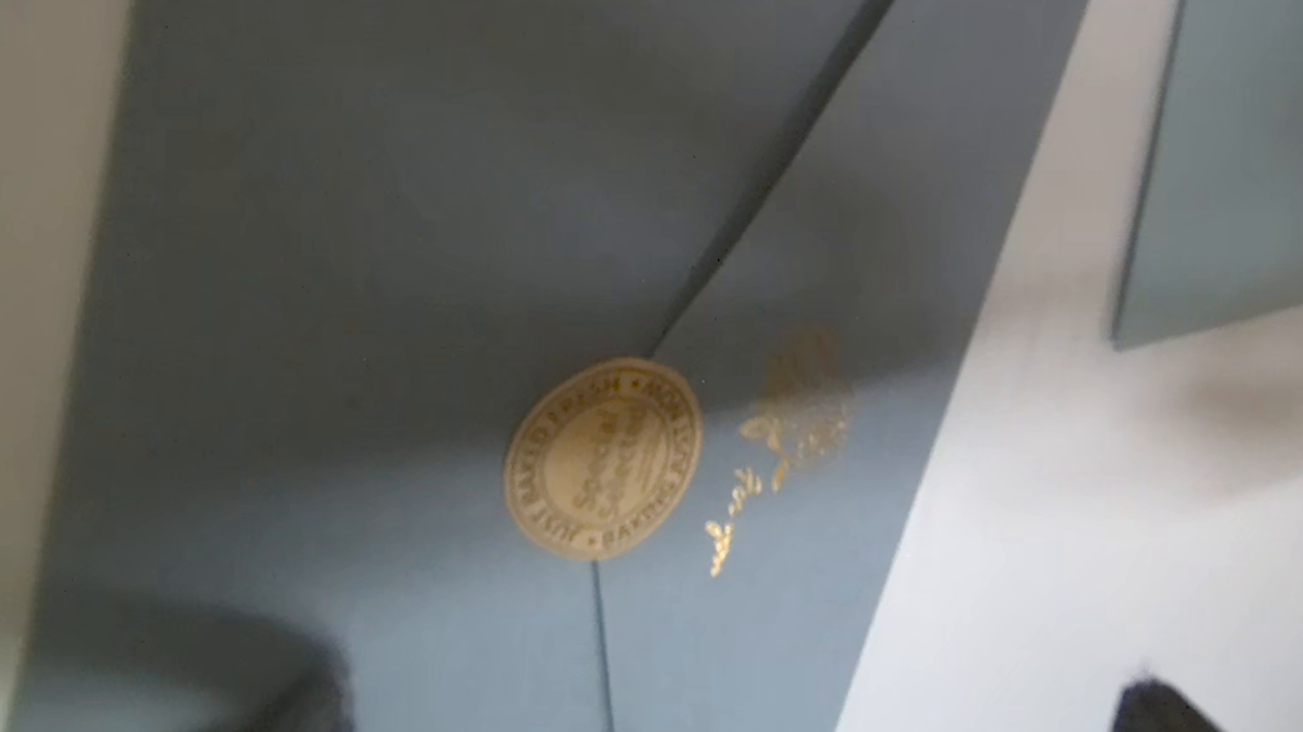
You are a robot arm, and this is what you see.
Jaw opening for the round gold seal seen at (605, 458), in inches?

approx. 1 inch

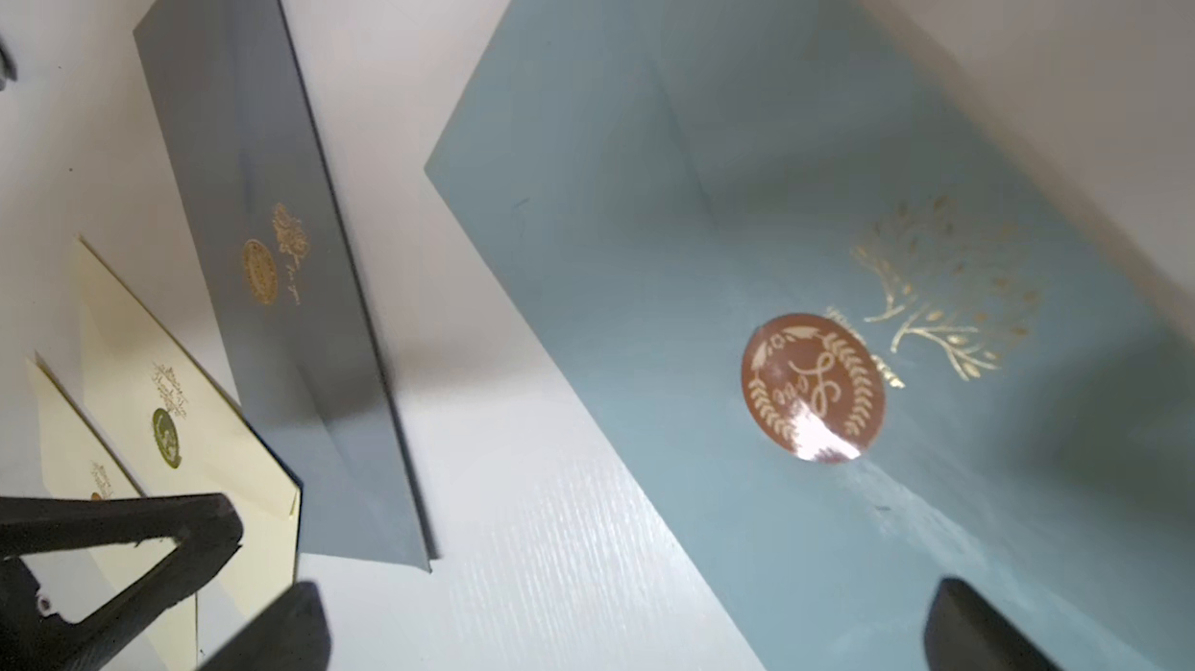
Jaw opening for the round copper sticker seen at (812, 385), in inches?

approx. 1 inch

